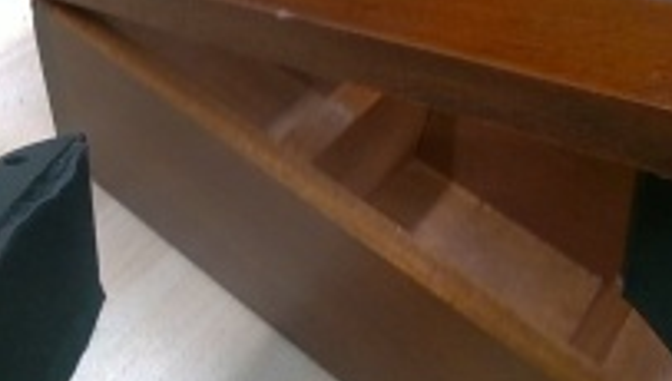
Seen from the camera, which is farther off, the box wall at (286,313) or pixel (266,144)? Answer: the box wall at (286,313)
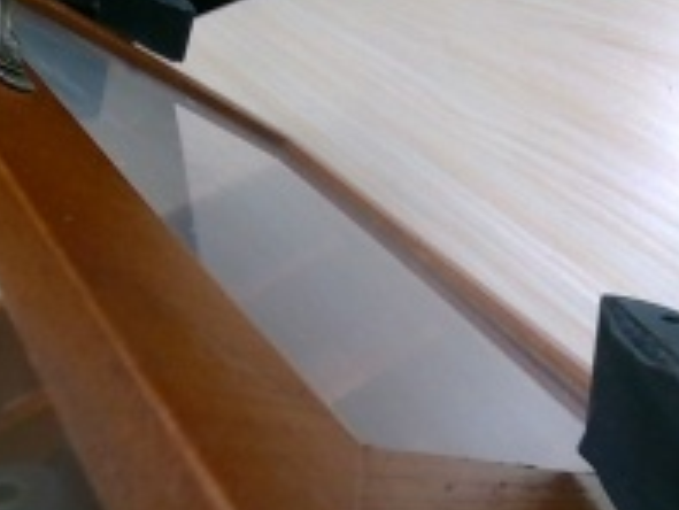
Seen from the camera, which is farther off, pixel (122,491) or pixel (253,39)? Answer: pixel (253,39)
